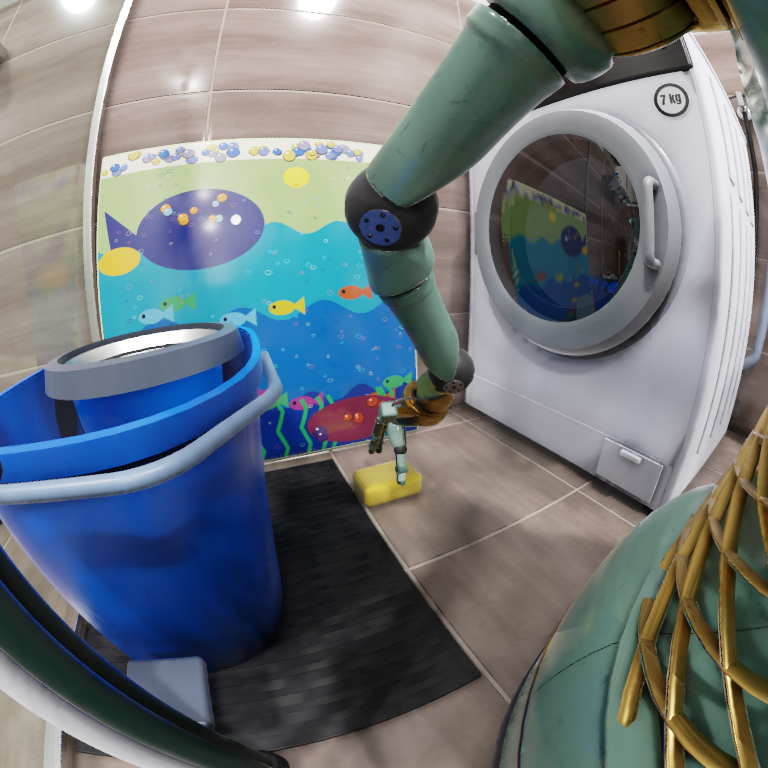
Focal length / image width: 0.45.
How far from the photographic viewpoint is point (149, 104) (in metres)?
0.387

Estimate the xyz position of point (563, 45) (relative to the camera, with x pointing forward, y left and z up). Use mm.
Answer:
(90, -86, 163)

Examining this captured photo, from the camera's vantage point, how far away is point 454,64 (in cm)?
12.6

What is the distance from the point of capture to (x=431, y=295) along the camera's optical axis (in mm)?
297

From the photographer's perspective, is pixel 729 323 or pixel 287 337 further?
pixel 287 337

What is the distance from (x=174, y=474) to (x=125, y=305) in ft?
1.691

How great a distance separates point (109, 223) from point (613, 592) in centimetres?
77.3

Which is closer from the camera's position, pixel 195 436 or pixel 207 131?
pixel 195 436

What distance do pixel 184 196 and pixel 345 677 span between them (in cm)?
71.2

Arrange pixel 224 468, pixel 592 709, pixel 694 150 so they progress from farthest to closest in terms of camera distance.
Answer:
pixel 694 150
pixel 224 468
pixel 592 709

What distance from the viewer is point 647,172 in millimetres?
298

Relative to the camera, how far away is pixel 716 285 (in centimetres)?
28.0

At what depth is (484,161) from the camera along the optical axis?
24.86 inches

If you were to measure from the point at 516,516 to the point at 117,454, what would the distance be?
0.501 metres

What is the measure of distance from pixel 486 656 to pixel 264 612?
0.729 feet

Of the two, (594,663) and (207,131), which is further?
(207,131)

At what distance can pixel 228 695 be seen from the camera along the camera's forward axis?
0.201 meters

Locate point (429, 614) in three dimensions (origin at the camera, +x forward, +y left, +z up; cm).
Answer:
(31.1, -4.9, -25.0)

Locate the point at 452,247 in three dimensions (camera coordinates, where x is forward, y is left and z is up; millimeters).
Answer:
(744, -159, 318)

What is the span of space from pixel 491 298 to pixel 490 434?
0.970ft

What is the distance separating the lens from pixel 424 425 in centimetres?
43.5

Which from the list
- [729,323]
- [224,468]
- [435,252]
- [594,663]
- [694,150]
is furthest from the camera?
[435,252]

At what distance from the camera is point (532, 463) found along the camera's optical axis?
0.605m
